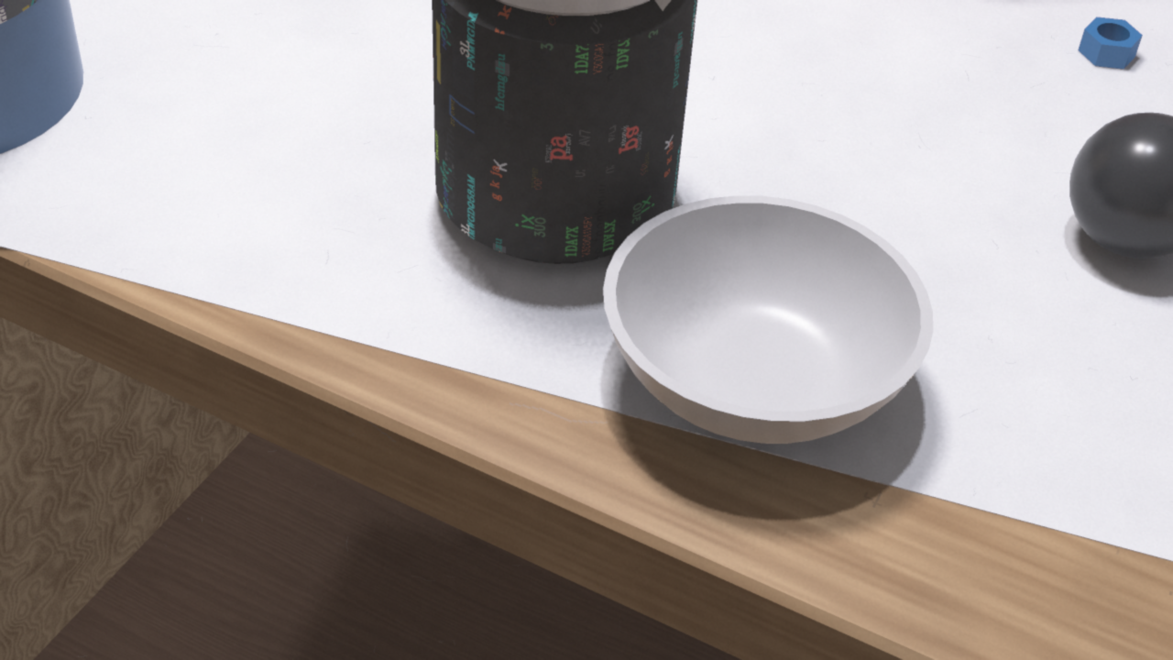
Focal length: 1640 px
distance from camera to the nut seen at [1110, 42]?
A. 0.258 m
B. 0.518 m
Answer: B.
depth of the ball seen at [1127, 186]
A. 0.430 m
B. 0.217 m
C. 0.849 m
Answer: A.
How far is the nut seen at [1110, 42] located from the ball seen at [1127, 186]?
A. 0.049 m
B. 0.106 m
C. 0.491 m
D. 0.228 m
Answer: B.
